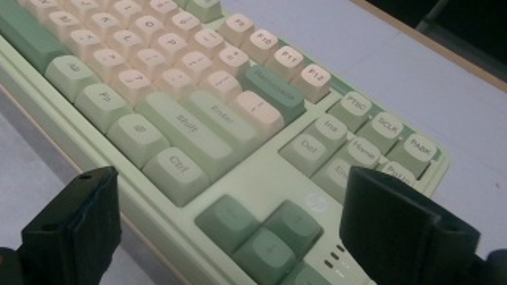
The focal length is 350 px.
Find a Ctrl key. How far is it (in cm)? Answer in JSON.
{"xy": [173, 171], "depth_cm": 13.5}
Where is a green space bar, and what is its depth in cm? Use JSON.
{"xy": [30, 38], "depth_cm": 16.4}
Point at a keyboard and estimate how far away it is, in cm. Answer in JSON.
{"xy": [173, 95], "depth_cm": 16.5}
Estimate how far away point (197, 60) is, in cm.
18.1
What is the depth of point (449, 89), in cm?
31.1
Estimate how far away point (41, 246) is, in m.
0.067
